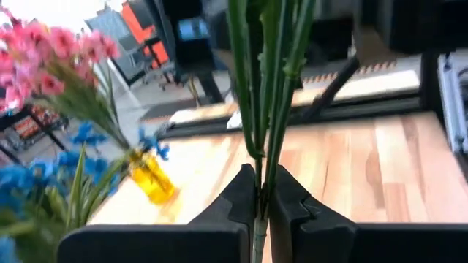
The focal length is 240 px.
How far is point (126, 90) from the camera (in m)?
5.54
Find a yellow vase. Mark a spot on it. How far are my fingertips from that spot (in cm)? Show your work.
Where the fingertips would meet: at (258, 175), depth ≈ 11.0 cm
Yellow vase: at (150, 177), depth ≈ 50.3 cm
Forward = object depth - fingertip depth = 50.3 - 11.0 = 39.3 cm
Right of the fingertips ≈ -19.3 cm
Down from the fingertips ≈ 7.5 cm
Distance = √(forward² + right² + down²) = √(39.3² + (-19.3)² + 7.5²) = 44.4 cm
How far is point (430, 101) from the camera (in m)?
0.43
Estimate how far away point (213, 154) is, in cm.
59.9
